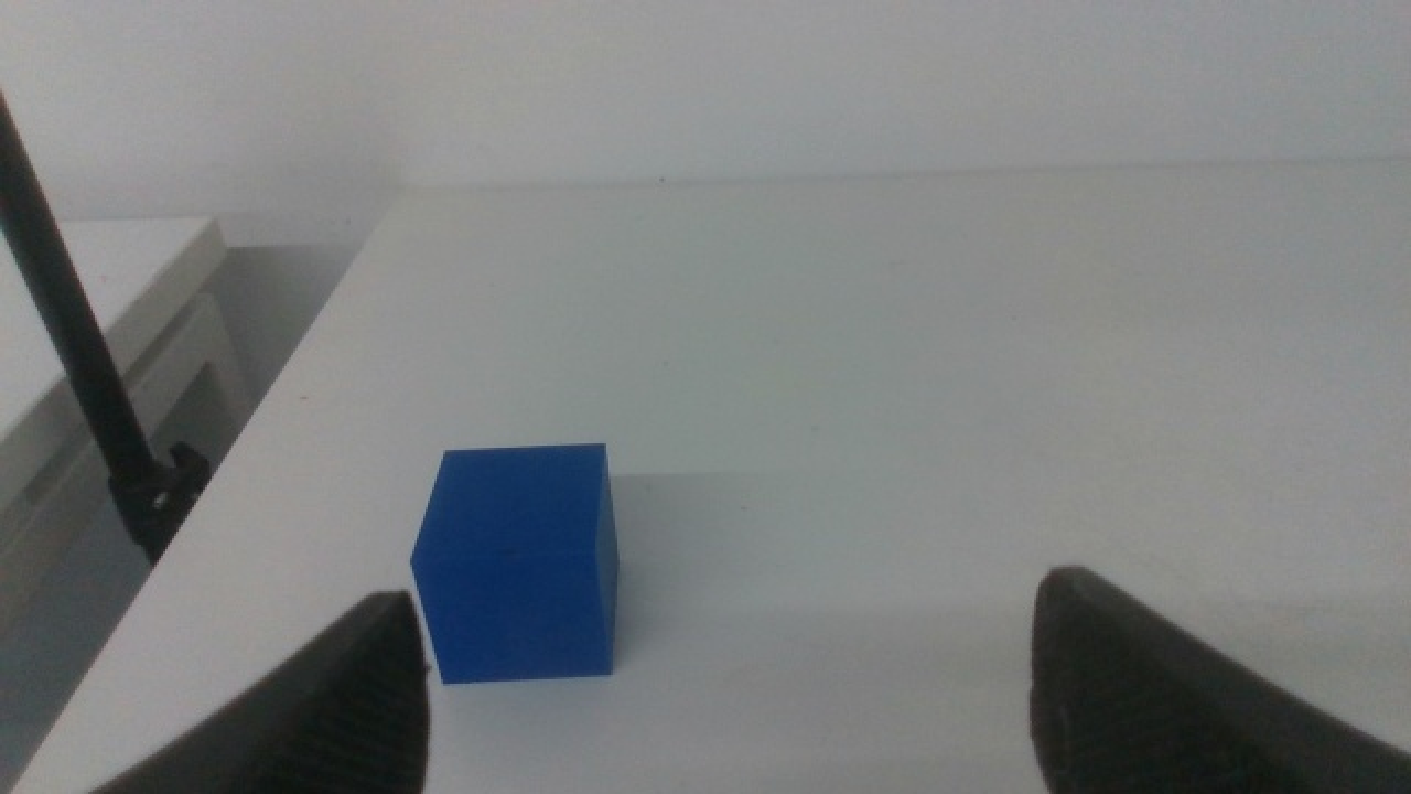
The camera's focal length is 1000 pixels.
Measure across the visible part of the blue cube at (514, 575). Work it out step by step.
Physical span: about 6.9 cm
Opposite edges: (508, 447), (520, 681)
Apparent span = sqrt((520 - 508)^2 + (681 - 447)^2) = 234 px
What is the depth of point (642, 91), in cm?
58.4
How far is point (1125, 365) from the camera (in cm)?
42.5
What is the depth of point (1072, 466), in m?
0.370
